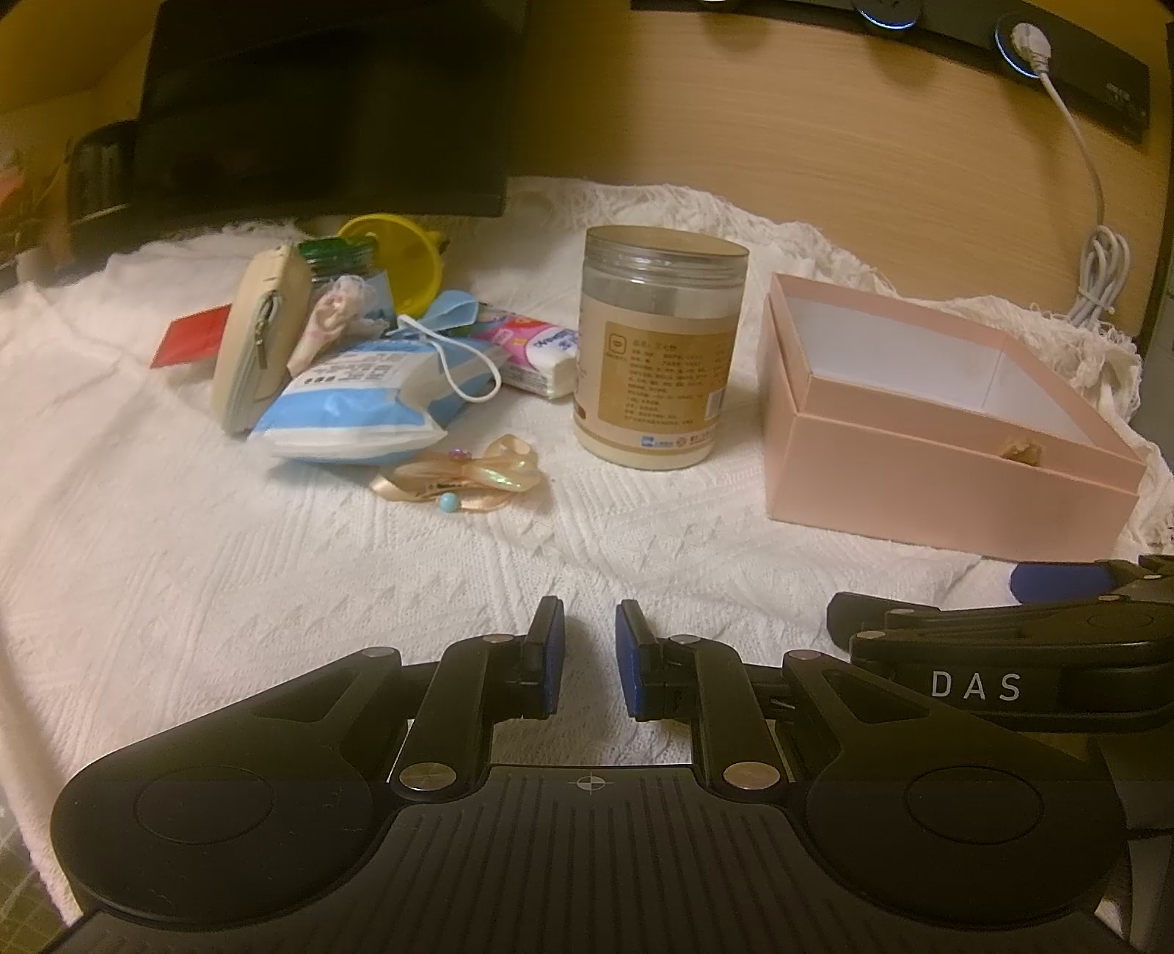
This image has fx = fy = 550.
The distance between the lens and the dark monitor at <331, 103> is 0.391 meters.
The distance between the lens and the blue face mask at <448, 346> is 0.243 meters.
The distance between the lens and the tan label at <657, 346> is 0.219 meters.
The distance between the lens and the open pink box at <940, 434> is 0.184 meters.
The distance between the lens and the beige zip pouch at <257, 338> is 0.213 meters.
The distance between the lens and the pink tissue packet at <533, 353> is 0.298 meters.
